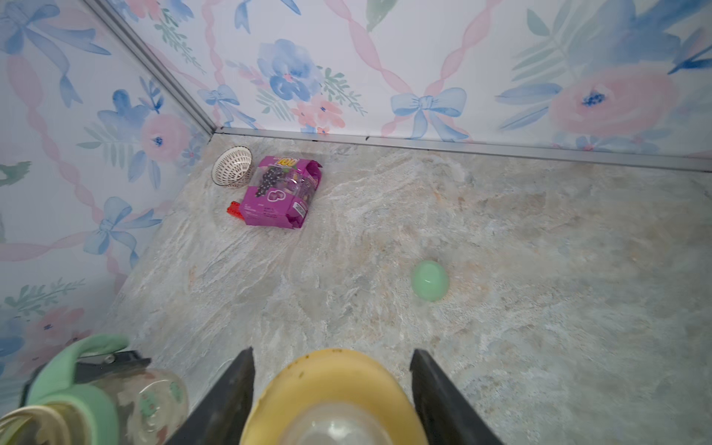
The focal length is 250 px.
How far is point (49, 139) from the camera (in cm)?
53.3
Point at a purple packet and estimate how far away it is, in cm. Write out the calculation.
Location: (285, 178)
Opposite edges: (266, 225), (294, 158)
Size in pixels = sqrt((294 - 266)**2 + (225 - 158)**2) = 73 px
True size ~ 15.2 cm
Distance from the camera = focal length * true size / size in pixels = 250 * 15.2 / 73 = 52.1 cm
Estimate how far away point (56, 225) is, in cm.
56.2
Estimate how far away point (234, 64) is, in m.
0.597
